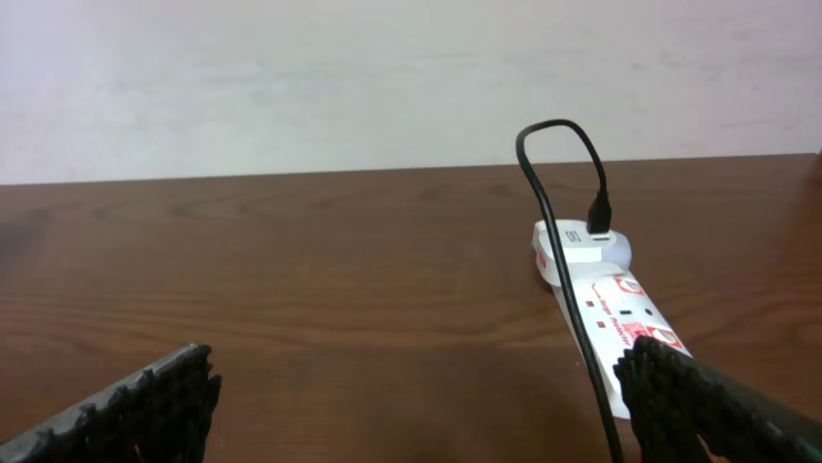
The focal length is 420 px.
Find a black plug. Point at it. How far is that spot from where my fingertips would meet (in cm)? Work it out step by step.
Where the fingertips would meet: pixel (406, 382), depth ~ 9.5 cm
Black plug: pixel (600, 206), depth ~ 32.9 cm
Ahead = object depth - fingertip depth = 32.9 - 9.5 = 23.4 cm
Right of the fingertips ~ 15.3 cm
Down from the fingertips ~ -5.3 cm
Straight-line distance = sqrt(ahead**2 + right**2 + down**2) = sqrt(23.4**2 + 15.3**2 + (-5.3)**2) = 28.5 cm
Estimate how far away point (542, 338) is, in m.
0.318
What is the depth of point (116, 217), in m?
0.544
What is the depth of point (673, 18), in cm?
51.1
